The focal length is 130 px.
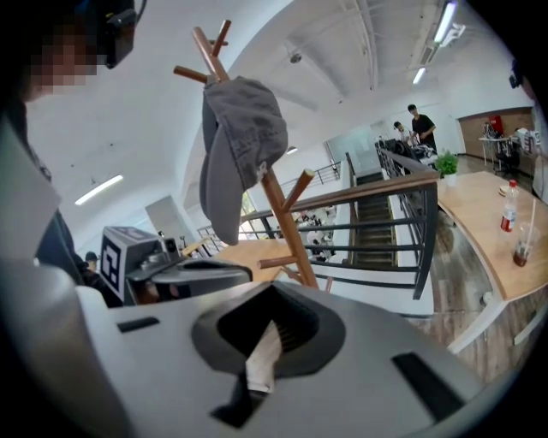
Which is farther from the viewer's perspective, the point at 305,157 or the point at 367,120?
the point at 305,157

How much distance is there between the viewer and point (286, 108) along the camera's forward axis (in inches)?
134.72

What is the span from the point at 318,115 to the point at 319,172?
2468mm

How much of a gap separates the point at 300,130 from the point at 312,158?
1.451m

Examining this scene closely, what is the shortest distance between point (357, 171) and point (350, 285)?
18.147 ft

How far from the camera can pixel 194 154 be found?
5.548 ft

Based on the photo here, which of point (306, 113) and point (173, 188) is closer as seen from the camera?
point (173, 188)

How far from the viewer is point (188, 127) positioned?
4.356 feet

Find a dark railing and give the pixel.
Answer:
(376,197)

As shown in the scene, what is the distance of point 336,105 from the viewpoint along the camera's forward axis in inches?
132.20

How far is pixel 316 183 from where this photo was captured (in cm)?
593.9

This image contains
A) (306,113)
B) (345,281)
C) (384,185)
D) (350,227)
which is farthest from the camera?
(306,113)

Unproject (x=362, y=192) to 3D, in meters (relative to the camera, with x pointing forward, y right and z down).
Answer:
(0.568, 0.439, -0.133)

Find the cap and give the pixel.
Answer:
(235,145)

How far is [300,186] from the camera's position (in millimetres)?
189

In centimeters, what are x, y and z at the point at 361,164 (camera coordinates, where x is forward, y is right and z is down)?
(460.1, 365.8, -230.5)

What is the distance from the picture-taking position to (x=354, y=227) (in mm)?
709

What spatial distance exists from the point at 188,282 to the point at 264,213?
1.020 meters

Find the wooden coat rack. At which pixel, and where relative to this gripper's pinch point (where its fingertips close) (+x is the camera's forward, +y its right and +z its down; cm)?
[279, 213], offset (13.2, 1.6, -6.4)

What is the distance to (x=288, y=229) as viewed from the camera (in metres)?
0.246
